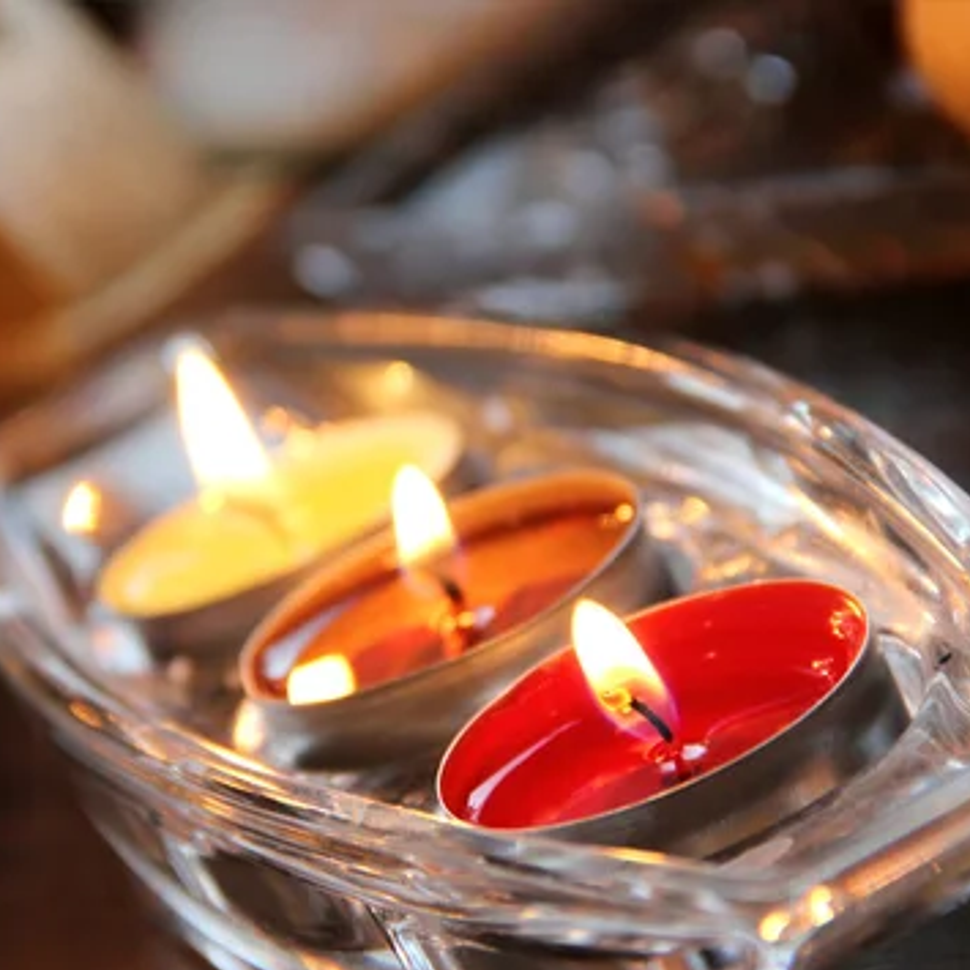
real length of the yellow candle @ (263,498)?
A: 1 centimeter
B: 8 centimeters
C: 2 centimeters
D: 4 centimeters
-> D: 4 centimeters
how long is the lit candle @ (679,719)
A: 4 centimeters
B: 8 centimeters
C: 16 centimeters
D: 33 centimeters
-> A: 4 centimeters
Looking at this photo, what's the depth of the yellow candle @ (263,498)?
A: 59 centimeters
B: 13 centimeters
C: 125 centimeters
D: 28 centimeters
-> D: 28 centimeters
